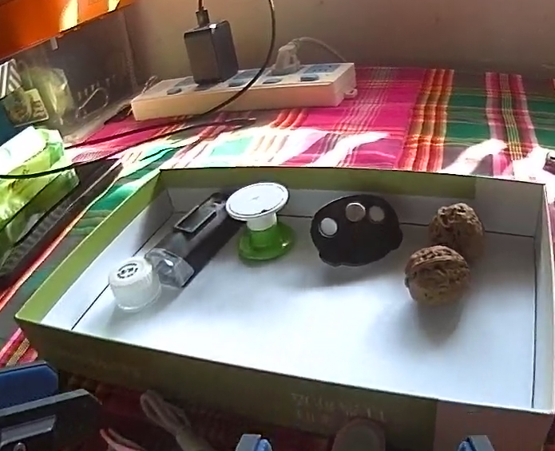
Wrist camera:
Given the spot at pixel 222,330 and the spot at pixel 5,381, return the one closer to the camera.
The spot at pixel 5,381
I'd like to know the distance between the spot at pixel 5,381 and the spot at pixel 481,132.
14.5 inches
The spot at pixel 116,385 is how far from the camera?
8.5 inches
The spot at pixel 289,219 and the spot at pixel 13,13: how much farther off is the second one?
7.9 inches
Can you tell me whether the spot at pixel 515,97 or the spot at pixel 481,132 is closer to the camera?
The spot at pixel 481,132
